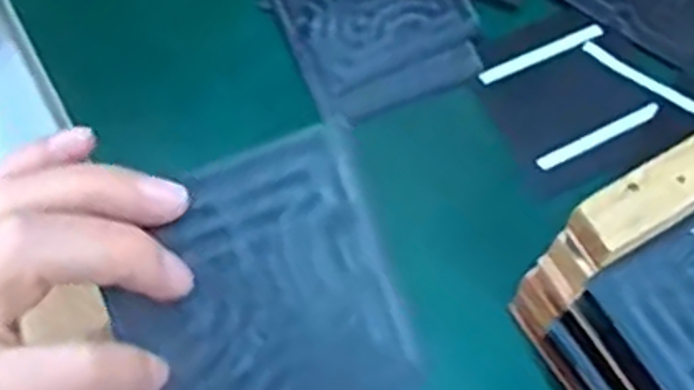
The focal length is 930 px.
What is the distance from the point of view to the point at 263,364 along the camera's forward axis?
0.26 m

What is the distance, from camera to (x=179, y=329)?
0.831 ft

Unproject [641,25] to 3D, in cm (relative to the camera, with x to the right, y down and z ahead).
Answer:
(14.1, -8.1, 44.8)

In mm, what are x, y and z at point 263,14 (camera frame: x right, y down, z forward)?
(-39, -85, 440)

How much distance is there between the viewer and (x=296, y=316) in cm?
25.8

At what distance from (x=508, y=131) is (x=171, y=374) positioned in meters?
0.22

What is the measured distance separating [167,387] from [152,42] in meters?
0.23

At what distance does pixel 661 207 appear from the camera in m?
0.30

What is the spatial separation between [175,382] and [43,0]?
0.26 m

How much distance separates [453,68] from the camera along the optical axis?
43.0 cm

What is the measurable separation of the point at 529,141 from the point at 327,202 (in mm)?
185

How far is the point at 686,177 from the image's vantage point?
0.992 feet

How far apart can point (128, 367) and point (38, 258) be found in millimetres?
37

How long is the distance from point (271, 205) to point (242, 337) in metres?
0.04

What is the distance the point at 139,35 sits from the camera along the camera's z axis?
0.44 metres

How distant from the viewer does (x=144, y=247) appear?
9.29 inches

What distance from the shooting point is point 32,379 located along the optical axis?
0.23m

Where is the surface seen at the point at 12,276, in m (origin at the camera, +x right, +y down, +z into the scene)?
(-0.081, 0.020, 0.224)
